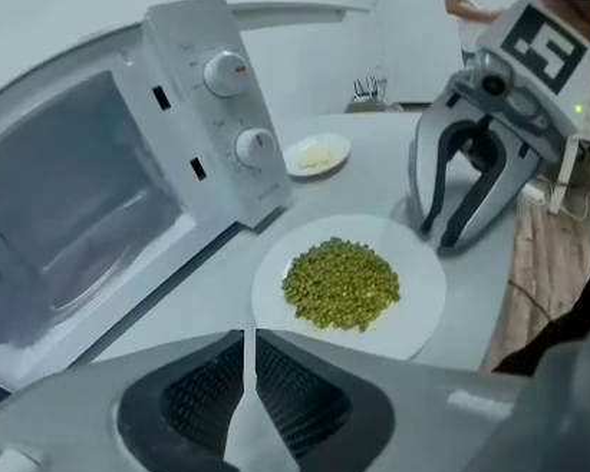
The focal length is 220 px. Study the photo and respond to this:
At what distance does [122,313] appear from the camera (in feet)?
0.596

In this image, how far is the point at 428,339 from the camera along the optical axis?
0.411 feet

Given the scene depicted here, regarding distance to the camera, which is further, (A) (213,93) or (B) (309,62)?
(B) (309,62)

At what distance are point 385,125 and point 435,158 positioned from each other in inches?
13.11

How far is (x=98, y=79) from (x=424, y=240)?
0.327 m

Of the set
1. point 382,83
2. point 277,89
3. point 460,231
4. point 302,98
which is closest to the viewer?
point 460,231

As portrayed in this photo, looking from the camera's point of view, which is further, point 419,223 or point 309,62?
point 309,62

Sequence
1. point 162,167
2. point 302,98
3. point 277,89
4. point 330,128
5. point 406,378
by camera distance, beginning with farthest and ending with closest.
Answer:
point 302,98 → point 277,89 → point 330,128 → point 162,167 → point 406,378

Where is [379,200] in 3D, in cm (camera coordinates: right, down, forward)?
(10.2, -4.2, 25.5)

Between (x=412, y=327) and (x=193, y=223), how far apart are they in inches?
8.94

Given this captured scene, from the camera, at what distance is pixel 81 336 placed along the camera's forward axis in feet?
0.492

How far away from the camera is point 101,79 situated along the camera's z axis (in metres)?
0.115

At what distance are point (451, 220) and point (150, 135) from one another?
0.262 metres

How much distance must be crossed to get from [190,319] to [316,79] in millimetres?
2343

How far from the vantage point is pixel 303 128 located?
1.787 feet

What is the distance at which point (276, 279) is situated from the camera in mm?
195

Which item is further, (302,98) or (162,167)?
(302,98)

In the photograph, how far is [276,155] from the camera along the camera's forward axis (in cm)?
23.9

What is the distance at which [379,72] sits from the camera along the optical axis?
2.483m

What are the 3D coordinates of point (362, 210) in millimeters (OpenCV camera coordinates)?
(78, -29, 250)

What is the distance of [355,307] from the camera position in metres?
0.157

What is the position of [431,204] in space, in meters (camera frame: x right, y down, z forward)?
(0.102, -0.022, 0.153)

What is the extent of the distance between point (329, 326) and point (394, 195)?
178 millimetres
